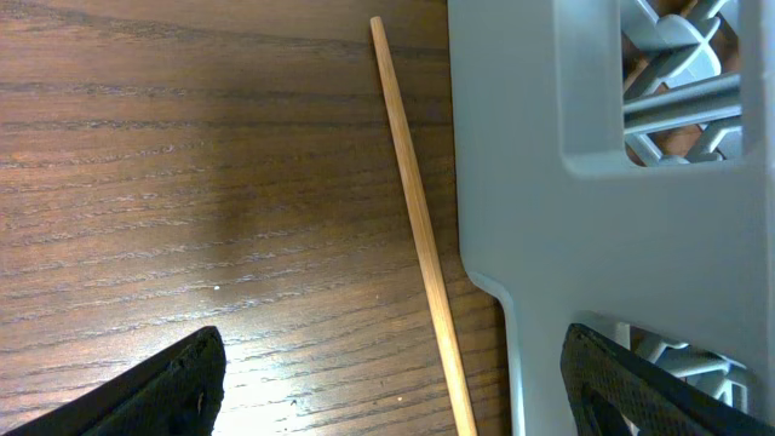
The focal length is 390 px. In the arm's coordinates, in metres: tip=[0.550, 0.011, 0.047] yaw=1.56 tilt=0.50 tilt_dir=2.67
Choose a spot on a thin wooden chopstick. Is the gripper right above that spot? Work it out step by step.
Thin wooden chopstick: at (400, 127)
Spot straight below the gripper: (349, 310)
Error right in the image ≈ 0.018 m
Error up in the image ≈ 0.069 m
Image right, in the arm's axes = (cos(yaw), sin(yaw)) = (cos(1.56), sin(1.56)) = (0.011, 1.000)
Image up, in the arm's axes = (-sin(yaw), cos(yaw)) = (-1.000, 0.011)
Move = error right · image right + error up · image up = 0.018 · (0.011, 1.000) + 0.069 · (-1.000, 0.011) = (-0.069, 0.019) m
Goal = tip + move = (0.550, 0.011) + (-0.069, 0.019) = (0.481, 0.030) m
Length of the move = √((-0.069)² + 0.019²) = 0.072 m
Lined up (within 0.02 m)? 0.072 ≥ 0.02, so no
